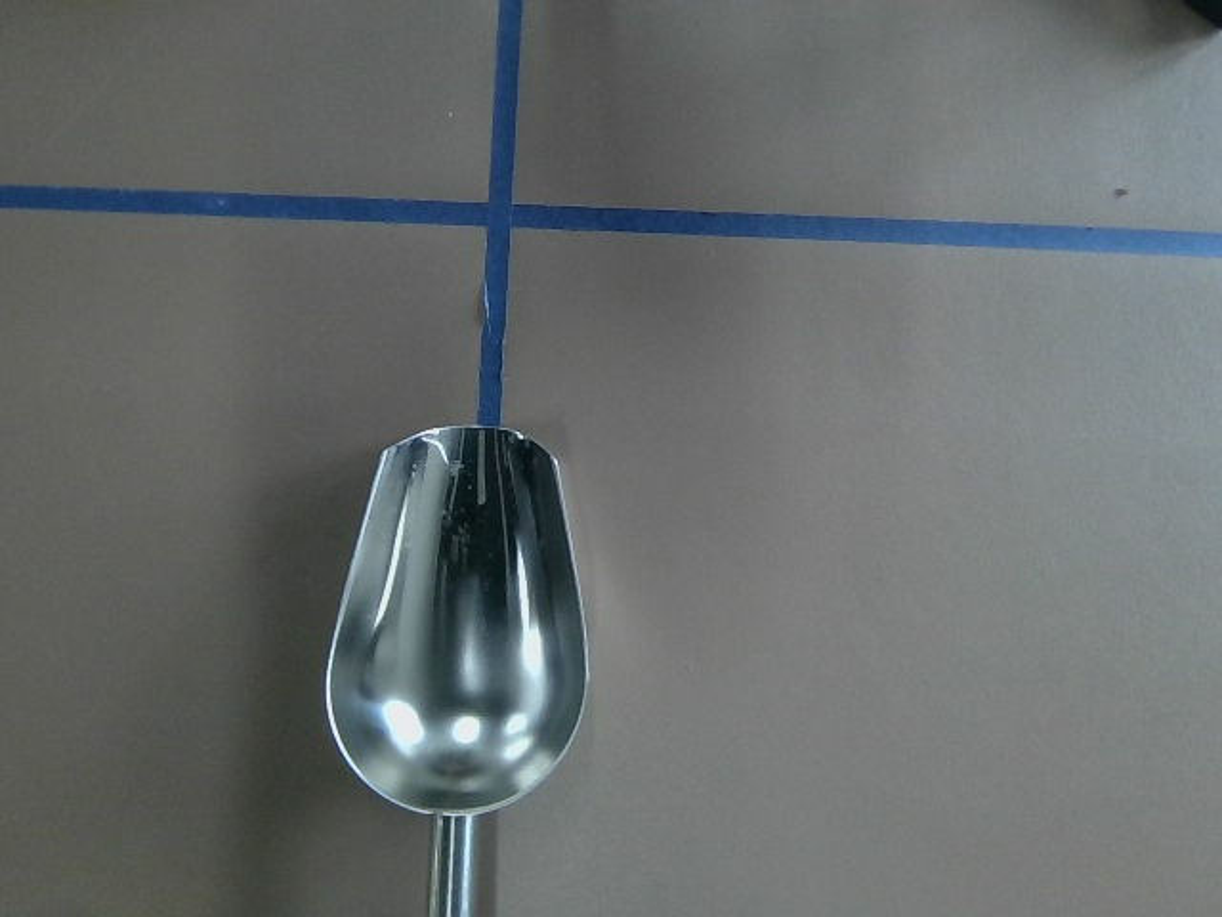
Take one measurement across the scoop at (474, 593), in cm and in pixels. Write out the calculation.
Physical size: about 15.0 cm
Edges: (428, 813), (509, 430)
Size in the image = sqrt((509 - 428)^2 + (813 - 430)^2) = 391 px
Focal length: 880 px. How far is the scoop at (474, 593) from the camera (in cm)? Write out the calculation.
Distance from the camera = focal length * physical size / size in the image = 880 * 15.0 / 391 = 33.8 cm
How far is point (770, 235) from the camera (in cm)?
37.4
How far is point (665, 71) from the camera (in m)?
0.38
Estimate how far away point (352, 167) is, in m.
0.38
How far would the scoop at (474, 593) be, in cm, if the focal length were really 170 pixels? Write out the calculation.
Distance from the camera = focal length * physical size / size in the image = 170 * 15.0 / 391 = 6.5 cm
